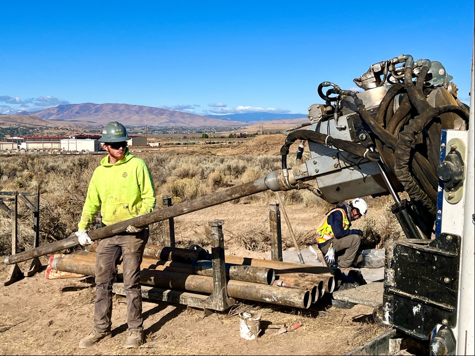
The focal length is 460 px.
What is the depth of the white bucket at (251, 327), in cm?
490.6
